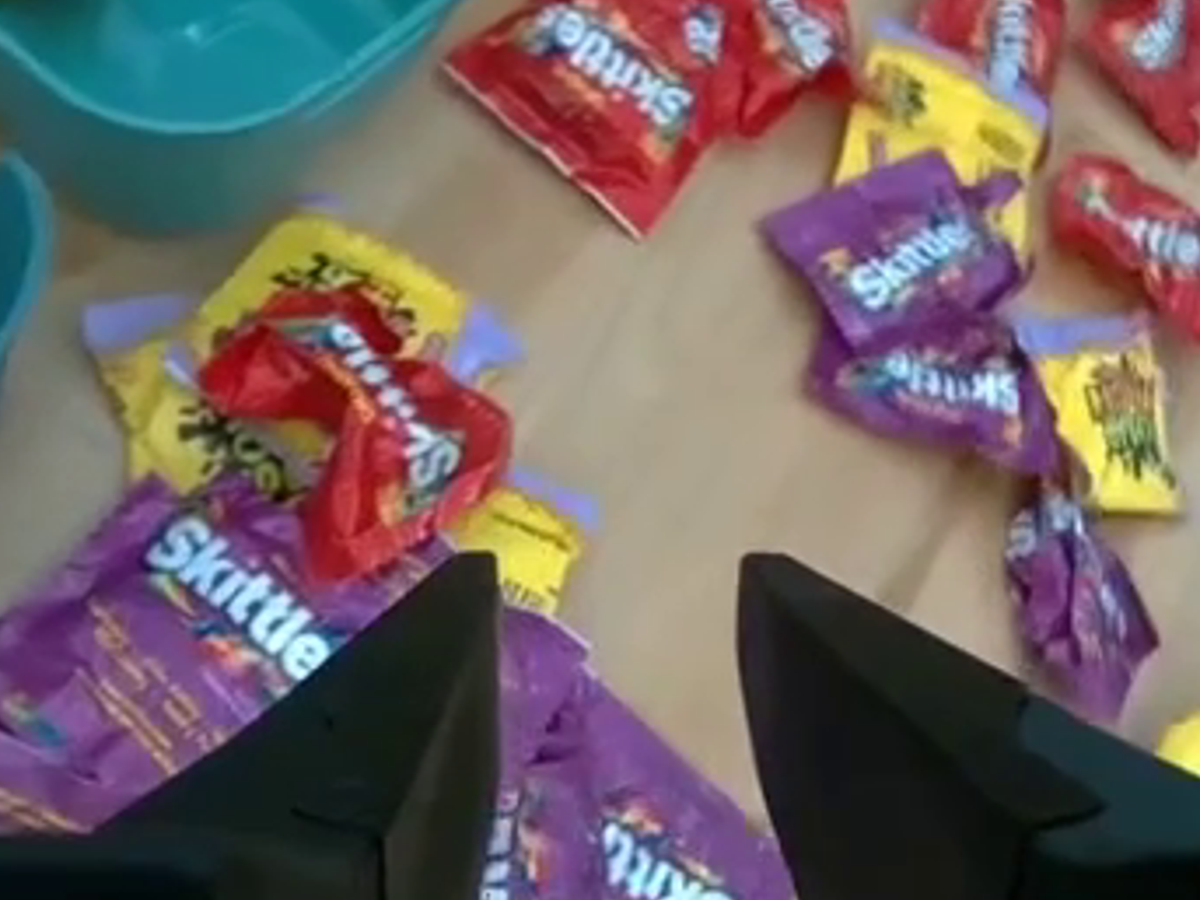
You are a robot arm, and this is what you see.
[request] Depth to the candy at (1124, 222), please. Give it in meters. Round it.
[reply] about 0.42 m
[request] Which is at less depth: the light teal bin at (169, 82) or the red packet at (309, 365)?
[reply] the red packet
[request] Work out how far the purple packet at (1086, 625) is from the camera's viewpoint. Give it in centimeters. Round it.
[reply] about 35 cm
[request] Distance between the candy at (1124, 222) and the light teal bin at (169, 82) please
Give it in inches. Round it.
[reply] about 13 in
